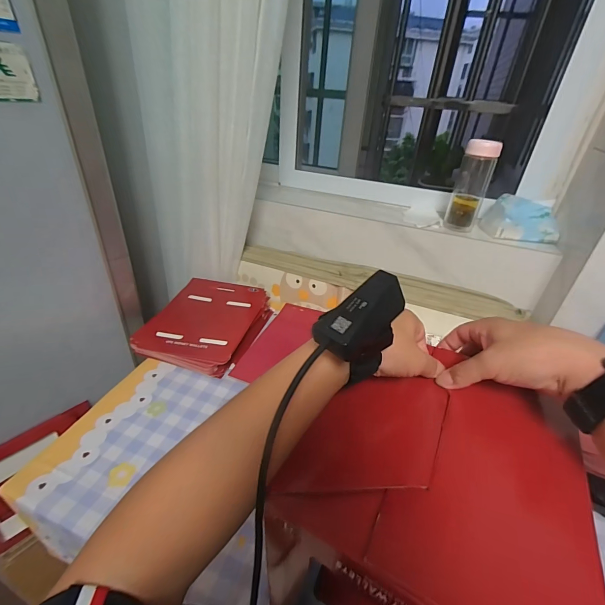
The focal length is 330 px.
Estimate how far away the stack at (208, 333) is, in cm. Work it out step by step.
Edges: (131, 348), (268, 296)
True size ≈ 32.8 cm
Size in pixels = √((268 − 131)² + (348 − 296)²) = 147 px
Distance = focal length × true size ÷ size in pixels = 330 × 32.8 ÷ 147 = 73.6 cm
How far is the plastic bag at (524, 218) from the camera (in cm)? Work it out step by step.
Edges: (479, 222), (559, 232)
True size ≈ 17.6 cm
Size in pixels = √((559 − 479)² + (232 − 222)²) = 81 px
Distance = focal length × true size ÷ size in pixels = 330 × 17.6 ÷ 81 = 71.7 cm
